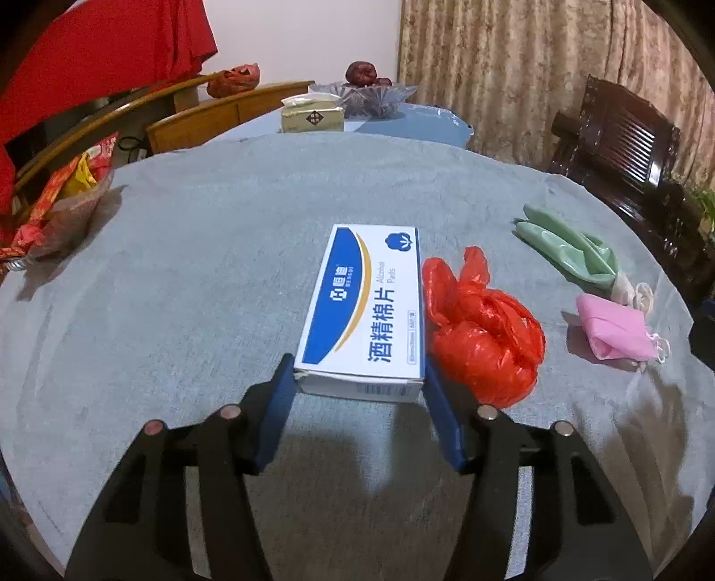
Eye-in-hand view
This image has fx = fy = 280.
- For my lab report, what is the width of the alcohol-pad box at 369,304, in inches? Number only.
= 2.2
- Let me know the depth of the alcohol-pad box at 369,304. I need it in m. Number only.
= 0.131
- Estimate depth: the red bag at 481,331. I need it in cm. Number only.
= 11.4
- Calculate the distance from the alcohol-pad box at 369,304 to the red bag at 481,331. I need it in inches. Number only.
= 2.1
